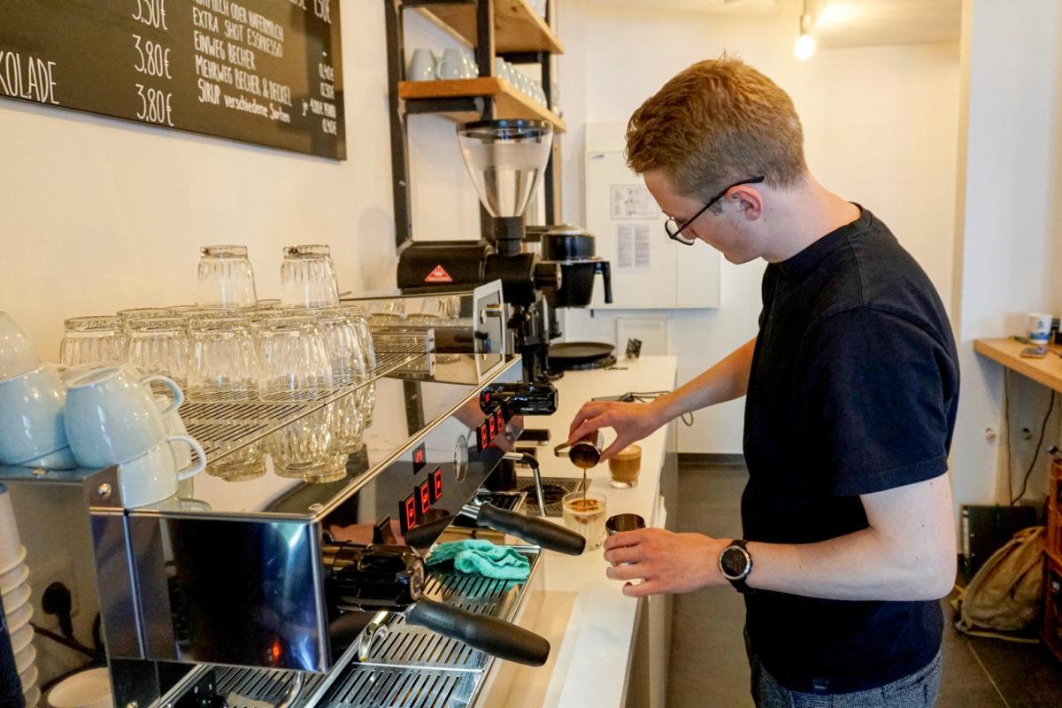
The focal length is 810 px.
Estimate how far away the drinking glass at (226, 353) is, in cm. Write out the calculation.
Opposite edges: (221, 317), (221, 401)
Real size ≈ 10.8 cm
Size in the image = 401 - 317 = 84 px
Depth = focal length * real size / size in the image = 810 * 10.8 / 84 = 104.1 cm
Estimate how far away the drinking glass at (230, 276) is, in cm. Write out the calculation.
Opposite edges: (227, 245), (227, 307)
Real size ≈ 9.6 cm
Size in the image = 307 - 245 = 62 px
Depth = focal length * real size / size in the image = 810 * 9.6 / 62 = 125.4 cm
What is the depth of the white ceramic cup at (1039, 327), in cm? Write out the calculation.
Opposite edges: (1040, 313), (1040, 345)
Real size ≈ 12.3 cm
Size in the image = 345 - 313 = 32 px
Depth = focal length * real size / size in the image = 810 * 12.3 / 32 = 311.3 cm
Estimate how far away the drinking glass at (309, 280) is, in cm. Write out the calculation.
Opposite edges: (309, 244), (309, 307)
Real size ≈ 10.6 cm
Size in the image = 307 - 244 = 63 px
Depth = focal length * real size / size in the image = 810 * 10.6 / 63 = 136.3 cm
